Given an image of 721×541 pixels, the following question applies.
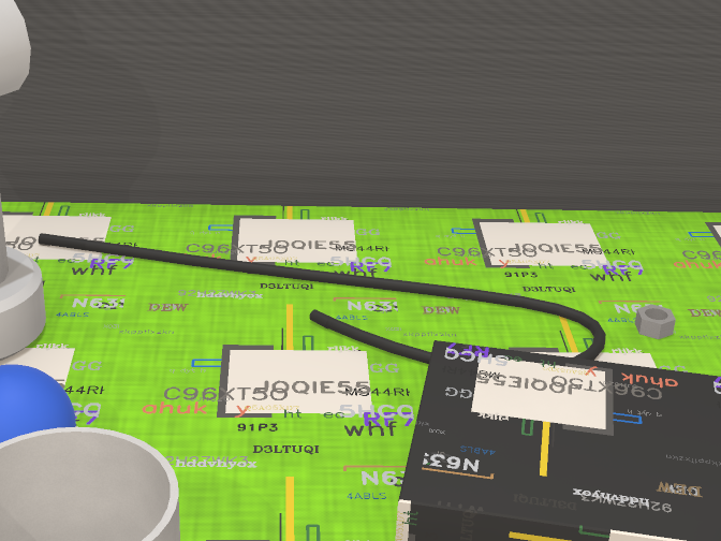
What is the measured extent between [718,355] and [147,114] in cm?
37.9

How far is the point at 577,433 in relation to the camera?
56.5 centimetres

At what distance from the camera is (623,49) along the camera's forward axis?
786mm

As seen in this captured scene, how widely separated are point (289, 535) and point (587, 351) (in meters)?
0.213

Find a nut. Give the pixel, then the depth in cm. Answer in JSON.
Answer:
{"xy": [655, 321], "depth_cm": 69.7}

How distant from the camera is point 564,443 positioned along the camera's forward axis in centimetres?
55.7

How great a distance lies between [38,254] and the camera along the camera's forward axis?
75.5 centimetres

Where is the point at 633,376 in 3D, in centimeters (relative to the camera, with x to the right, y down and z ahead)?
(13.3, 5.2, 60.7)

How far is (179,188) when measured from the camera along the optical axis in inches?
32.18

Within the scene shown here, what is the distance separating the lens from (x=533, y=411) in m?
0.578

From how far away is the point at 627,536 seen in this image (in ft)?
1.663

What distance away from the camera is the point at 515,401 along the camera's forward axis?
0.584 meters

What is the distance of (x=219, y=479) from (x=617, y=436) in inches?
7.23

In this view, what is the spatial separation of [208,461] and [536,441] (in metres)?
0.154

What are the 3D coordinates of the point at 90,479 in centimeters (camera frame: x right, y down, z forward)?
(-10.7, 8.3, 49.1)
